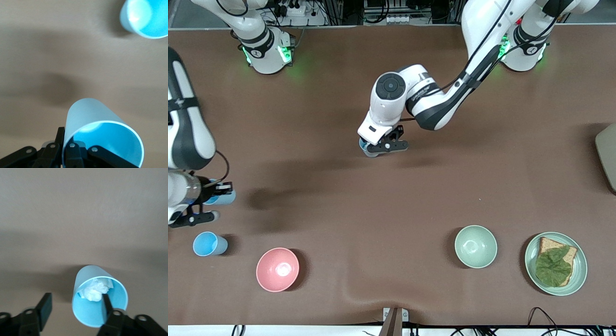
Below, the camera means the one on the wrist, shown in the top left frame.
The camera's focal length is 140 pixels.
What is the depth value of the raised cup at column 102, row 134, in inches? 7.6 inches
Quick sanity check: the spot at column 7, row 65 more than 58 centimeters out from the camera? no
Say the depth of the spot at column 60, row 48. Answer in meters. 0.265 meters
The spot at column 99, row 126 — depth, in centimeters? 20.4 centimeters
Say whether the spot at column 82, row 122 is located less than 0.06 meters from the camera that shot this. no
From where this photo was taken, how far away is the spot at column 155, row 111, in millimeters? 312 millimeters
